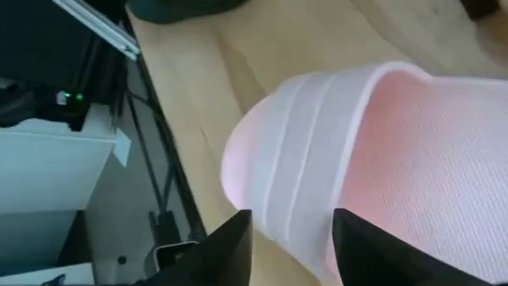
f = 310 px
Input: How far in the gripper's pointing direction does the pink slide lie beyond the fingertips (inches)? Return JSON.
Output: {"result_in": 1.3}
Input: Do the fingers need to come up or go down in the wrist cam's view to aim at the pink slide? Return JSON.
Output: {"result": "up"}
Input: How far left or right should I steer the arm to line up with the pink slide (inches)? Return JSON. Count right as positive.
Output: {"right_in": 2.1}
